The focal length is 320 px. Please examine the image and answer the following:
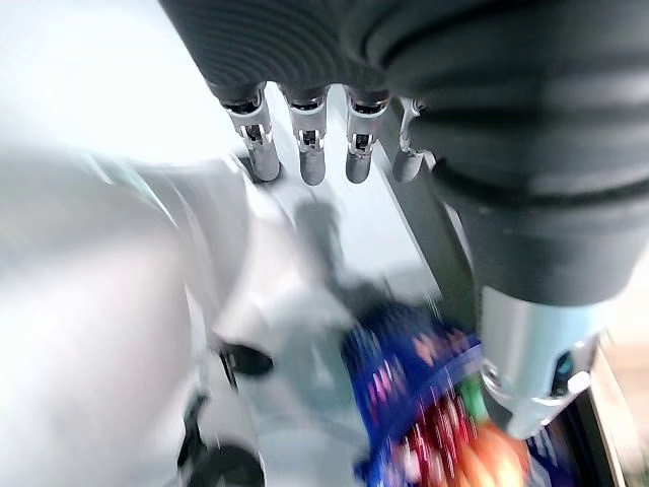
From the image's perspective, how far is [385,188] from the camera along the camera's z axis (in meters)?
0.713

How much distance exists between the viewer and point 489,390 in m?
0.092

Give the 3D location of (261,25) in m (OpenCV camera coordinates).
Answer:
(-0.015, -0.052, 0.069)

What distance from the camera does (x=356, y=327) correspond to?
2.429 feet

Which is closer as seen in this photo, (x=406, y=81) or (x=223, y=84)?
(x=406, y=81)

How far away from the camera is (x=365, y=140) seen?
16.1cm

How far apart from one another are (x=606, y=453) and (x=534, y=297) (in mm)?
506

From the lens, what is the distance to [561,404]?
8.4 cm

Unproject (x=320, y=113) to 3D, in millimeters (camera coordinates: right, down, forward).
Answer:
(-4, -67, 141)

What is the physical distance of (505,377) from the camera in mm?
83

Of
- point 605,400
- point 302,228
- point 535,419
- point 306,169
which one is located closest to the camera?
point 535,419

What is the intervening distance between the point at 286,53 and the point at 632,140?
0.231ft

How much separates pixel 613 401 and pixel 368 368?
0.336 m

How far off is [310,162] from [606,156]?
0.474 ft

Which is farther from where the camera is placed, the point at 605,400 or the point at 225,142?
the point at 225,142

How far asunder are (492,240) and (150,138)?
2.268 feet

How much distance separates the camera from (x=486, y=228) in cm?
6.3

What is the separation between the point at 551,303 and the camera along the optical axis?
0.214ft

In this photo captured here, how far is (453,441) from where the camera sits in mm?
558

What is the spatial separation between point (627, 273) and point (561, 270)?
14mm

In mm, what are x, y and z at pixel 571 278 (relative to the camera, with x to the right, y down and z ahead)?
(46, 3, 61)

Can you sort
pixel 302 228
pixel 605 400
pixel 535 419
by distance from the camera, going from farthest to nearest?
pixel 302 228
pixel 605 400
pixel 535 419

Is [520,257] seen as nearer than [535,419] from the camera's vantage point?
Yes
